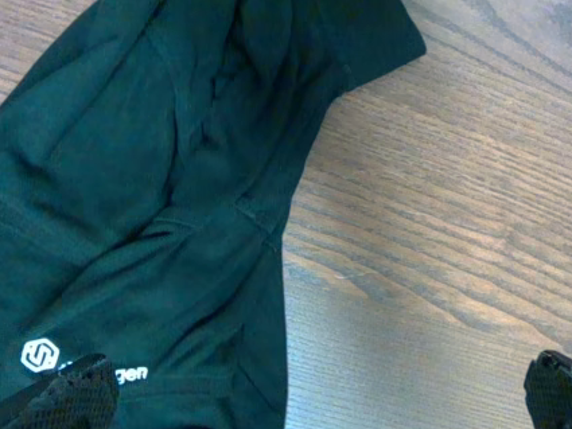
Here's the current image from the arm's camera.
**Depth reading at point (26, 209)? [cm] Return JSON.**
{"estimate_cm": 28.6}

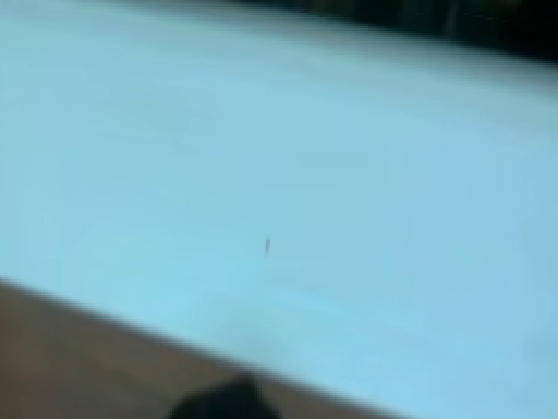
**Depth reading at point (332, 393)? [cm] Return JSON.**
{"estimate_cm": 77.6}

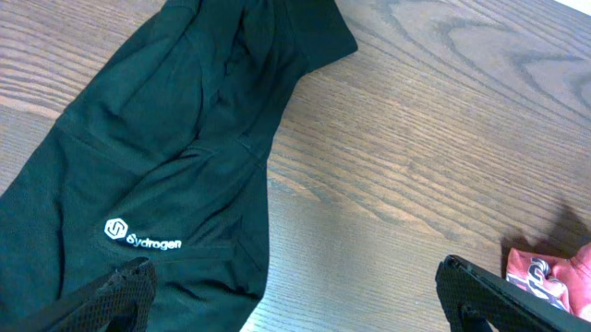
**Depth reading at point (203, 23)? [cm] Return JSON.**
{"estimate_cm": 31.4}

